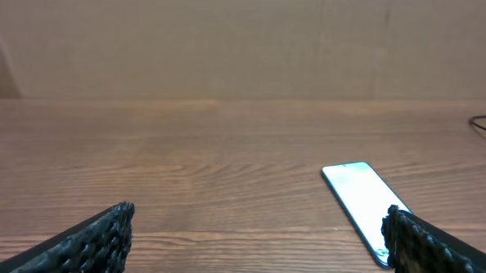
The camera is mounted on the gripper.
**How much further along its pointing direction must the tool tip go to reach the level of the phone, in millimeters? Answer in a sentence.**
The approach depth from the fingertips to the phone is about 194 millimeters.

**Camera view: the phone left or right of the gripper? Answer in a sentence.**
The side of the gripper that the phone is on is the right.

